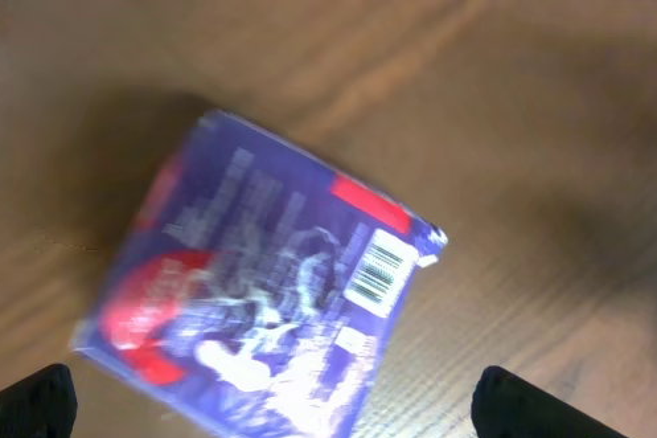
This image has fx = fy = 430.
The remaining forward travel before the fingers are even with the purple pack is 68 mm.
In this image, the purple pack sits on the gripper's left.
